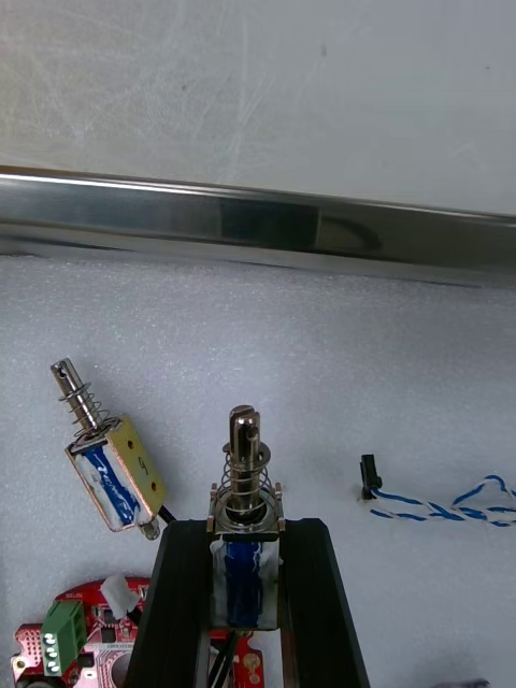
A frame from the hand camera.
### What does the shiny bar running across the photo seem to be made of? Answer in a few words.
Polished metal.

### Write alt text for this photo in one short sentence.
A black gripper holds a small spring-loaded part above a pale surface with electronic parts on it.

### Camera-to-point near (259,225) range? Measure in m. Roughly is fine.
0.09

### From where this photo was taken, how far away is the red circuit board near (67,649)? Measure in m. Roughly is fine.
0.14

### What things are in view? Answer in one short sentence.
Two small solenoids with springs, a red circuit board, a twisted blue and white wire, black gripper fingers and a shiny metal bar are in view.

